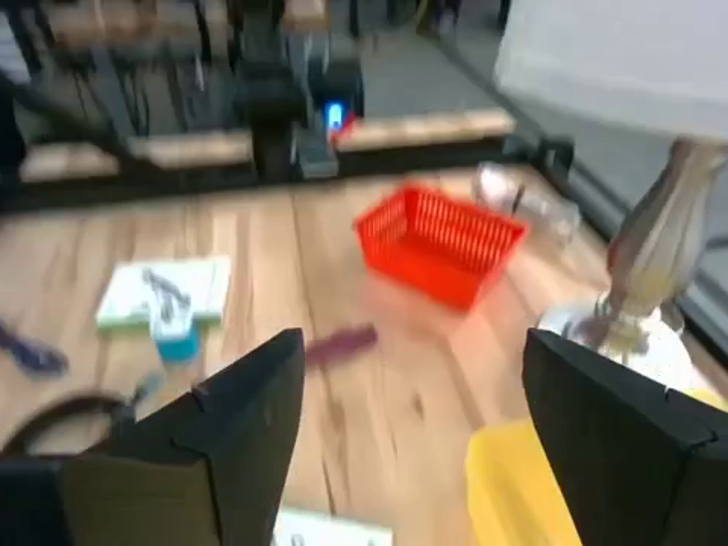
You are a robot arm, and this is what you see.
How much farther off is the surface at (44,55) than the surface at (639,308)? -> 1182 millimeters
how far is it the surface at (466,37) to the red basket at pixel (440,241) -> 3990 millimeters
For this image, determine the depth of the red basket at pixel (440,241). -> 568 millimeters
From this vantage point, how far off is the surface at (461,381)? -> 424 millimeters
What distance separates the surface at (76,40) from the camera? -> 1454 millimeters
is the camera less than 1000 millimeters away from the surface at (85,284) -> yes
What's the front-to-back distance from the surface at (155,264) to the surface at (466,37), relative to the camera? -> 3474 millimeters
